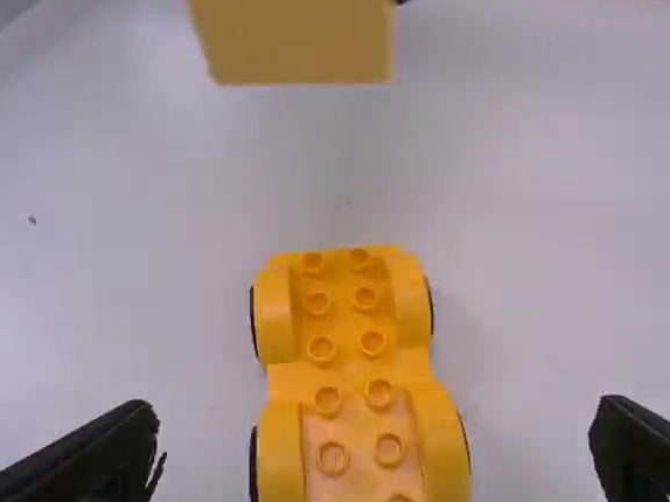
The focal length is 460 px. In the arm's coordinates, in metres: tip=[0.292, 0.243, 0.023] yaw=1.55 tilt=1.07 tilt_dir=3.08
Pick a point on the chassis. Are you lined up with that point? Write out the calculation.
Chassis: pixel (349, 380)
Going straight down, the gripper lands at: (367, 461)
Offset right in the image ≈ -0.005 m
Offset up in the image ≈ 0.024 m
Image right, in the arm's axes = (cos(yaw), sin(yaw)) = (cos(1.55), sin(1.55)) = (0.021, 1.000)
Image up, in the arm's axes = (-sin(yaw), cos(yaw)) = (-1.000, 0.021)
Move = offset right · image right + offset up · image up = -0.005 · (0.021, 1.000) + 0.024 · (-1.000, 0.021) = (-0.024, -0.004) m
Target = tip + move = (0.292, 0.243) + (-0.024, -0.004) = (0.268, 0.239) m
Distance to move = √((-0.024)² + (-0.004)²) = 0.024 m
Lined up (within 0.02 m)? 0.024 ≥ 0.02, so no
